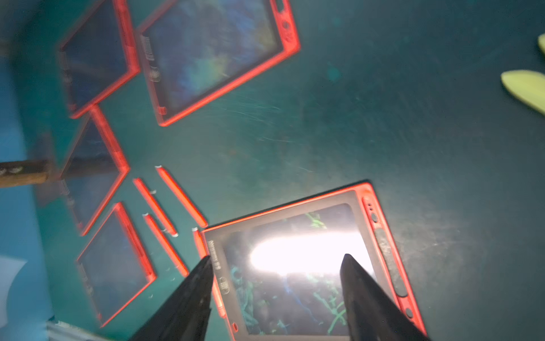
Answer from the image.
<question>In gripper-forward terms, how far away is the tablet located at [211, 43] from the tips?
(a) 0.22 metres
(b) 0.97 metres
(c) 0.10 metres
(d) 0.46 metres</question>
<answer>a</answer>
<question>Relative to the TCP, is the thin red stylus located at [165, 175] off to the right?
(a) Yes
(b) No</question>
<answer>b</answer>
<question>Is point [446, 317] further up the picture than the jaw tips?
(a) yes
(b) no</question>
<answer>b</answer>
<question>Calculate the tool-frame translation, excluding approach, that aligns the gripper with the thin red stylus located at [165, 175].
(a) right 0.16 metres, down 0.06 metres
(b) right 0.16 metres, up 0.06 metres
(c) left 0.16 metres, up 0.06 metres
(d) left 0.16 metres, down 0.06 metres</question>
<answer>d</answer>
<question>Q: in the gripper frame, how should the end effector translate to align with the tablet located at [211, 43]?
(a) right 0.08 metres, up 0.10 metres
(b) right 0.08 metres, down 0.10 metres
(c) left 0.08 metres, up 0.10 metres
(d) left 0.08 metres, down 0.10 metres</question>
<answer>c</answer>
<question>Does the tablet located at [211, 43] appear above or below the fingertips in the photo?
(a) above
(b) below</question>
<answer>a</answer>
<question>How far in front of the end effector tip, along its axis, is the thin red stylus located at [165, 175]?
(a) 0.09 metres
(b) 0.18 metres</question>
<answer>b</answer>
